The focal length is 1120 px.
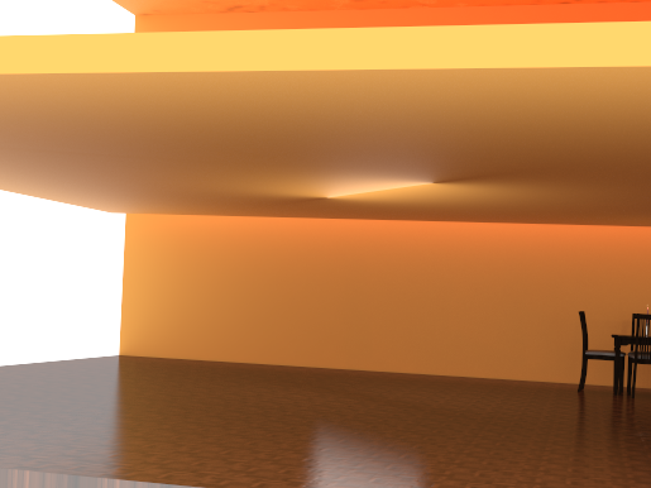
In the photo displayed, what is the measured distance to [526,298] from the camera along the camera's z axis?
495 inches

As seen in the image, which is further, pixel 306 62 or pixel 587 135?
pixel 587 135

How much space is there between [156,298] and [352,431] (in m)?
7.15

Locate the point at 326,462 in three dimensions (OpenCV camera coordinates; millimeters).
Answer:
(6, 1067, 5459)

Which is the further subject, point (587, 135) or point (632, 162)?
point (632, 162)

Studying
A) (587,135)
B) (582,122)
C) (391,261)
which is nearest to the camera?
(582,122)

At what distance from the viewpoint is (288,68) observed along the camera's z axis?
4.57 m

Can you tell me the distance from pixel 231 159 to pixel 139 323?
6.38 meters

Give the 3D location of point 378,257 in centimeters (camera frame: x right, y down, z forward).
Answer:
(61, 16, 1298)

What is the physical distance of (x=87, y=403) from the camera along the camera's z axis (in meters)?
7.64

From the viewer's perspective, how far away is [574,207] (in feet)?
33.2

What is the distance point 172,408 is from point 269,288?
571cm

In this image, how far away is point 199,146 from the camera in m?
6.98

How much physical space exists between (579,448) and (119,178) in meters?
4.49

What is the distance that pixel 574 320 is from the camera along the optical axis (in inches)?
490

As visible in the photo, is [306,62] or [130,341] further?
[130,341]

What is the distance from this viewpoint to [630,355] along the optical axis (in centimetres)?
1099

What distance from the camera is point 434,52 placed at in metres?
4.44

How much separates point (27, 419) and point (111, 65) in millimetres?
2721

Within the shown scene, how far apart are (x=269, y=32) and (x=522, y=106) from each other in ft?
4.25

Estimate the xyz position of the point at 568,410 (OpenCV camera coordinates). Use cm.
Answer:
(194, 133, 904)

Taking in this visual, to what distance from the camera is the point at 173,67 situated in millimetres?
4681

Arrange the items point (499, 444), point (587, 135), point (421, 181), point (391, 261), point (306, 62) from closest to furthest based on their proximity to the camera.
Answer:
point (306, 62) → point (587, 135) → point (499, 444) → point (421, 181) → point (391, 261)
